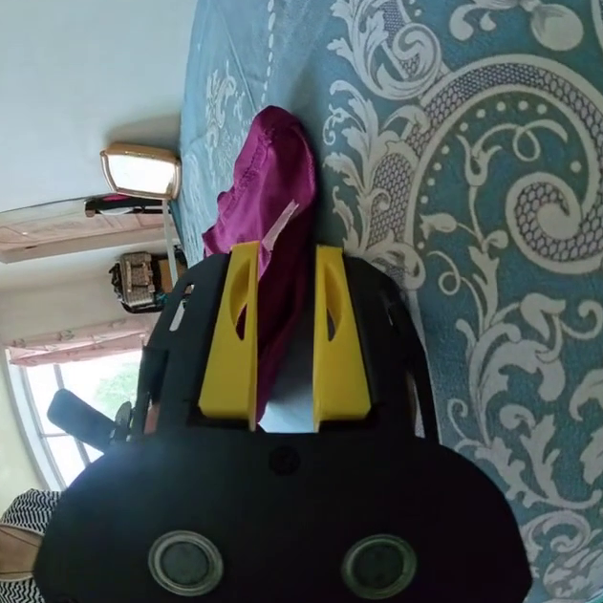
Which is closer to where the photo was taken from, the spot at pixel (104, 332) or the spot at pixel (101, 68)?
spot at pixel (101, 68)
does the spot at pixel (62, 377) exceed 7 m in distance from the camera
No
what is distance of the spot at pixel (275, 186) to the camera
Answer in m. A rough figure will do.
0.28
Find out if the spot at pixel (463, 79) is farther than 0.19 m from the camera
No
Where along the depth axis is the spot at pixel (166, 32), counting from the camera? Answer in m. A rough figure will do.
0.61
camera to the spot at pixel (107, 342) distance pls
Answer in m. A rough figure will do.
4.33
